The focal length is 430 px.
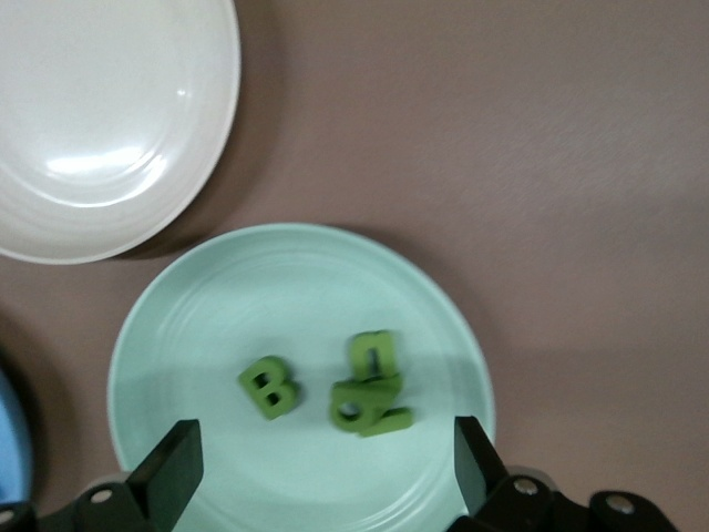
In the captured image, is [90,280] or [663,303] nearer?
[663,303]

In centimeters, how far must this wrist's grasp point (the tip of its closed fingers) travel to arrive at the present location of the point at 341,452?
8.7

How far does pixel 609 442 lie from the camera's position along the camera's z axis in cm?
22.8

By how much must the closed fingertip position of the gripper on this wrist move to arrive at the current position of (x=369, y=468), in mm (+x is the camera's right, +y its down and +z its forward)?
(18, 51, 73)

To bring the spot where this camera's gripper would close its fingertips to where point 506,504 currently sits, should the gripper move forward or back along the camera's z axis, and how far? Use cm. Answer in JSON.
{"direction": "back", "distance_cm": 6.7}

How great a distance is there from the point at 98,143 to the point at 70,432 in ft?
0.580

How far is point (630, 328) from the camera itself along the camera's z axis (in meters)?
0.220

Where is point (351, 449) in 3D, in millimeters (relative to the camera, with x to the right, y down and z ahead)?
(-3, 101, 238)

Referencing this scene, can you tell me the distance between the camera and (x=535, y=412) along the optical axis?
0.756 ft

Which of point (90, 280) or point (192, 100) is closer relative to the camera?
point (192, 100)

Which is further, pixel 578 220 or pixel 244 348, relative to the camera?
pixel 244 348

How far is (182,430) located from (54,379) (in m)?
0.180

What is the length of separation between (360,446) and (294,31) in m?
0.224

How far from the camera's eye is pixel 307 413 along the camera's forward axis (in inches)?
9.43

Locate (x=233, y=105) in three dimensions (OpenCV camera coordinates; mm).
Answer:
(-59, -77, 202)

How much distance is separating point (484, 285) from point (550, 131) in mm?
84

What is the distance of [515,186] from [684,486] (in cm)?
18.3

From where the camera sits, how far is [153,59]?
0.225m

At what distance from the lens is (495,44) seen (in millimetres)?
210

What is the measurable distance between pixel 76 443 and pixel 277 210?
0.639 ft

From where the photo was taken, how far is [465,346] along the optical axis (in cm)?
20.7

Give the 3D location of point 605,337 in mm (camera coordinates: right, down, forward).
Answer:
(129, 36, 222)

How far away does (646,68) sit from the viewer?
8.05 inches

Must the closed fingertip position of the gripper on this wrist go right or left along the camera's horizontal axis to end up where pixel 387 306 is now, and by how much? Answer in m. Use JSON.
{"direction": "right", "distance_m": 0.027}

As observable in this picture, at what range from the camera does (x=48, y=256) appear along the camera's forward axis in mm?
224
